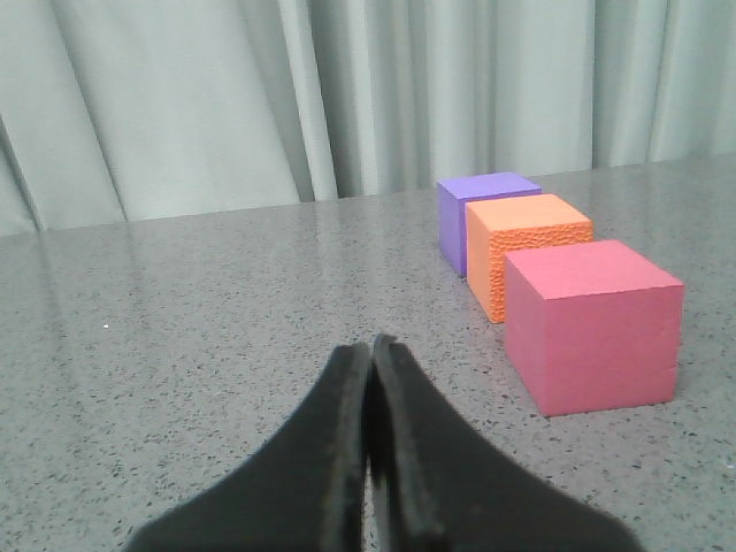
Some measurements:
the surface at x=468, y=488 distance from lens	66 millimeters
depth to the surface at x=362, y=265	455 millimeters
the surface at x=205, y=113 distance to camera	621 millimeters
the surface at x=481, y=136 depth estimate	693 millimeters
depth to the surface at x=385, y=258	467 millimeters
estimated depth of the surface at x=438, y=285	403 millimeters
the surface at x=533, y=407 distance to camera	264 millimeters
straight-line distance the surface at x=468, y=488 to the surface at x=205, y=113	613 millimeters
